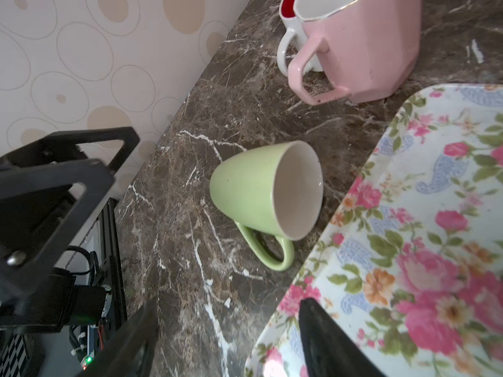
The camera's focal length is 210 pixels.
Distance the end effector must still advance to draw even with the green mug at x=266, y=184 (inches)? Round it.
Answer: Roughly 3 in
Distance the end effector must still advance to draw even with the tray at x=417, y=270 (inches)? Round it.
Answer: Roughly 2 in
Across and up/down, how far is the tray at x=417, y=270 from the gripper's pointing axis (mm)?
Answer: Right 135 mm / down 29 mm
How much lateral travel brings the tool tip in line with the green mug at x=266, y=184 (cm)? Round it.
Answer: Right 3 cm
